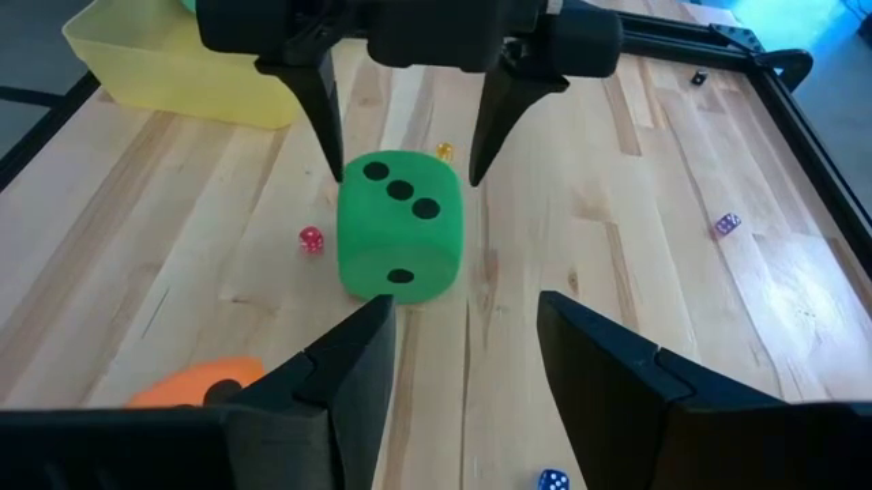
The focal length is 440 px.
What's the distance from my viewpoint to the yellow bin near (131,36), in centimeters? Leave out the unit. 42.9
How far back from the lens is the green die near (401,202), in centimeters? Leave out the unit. 26.6
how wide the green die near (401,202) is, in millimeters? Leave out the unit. 74
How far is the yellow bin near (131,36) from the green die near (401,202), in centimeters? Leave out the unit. 36.7
